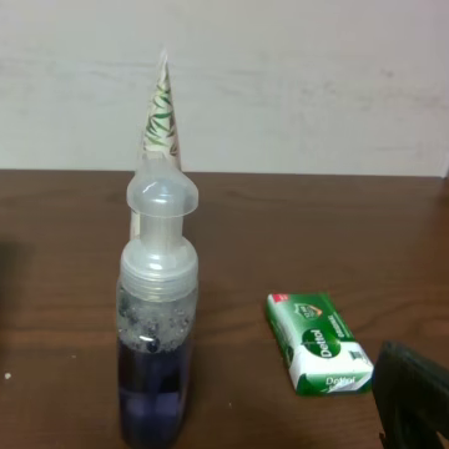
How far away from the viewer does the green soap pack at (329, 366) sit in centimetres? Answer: 28.0 cm
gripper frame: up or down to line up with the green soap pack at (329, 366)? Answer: down
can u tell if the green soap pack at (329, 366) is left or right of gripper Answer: right
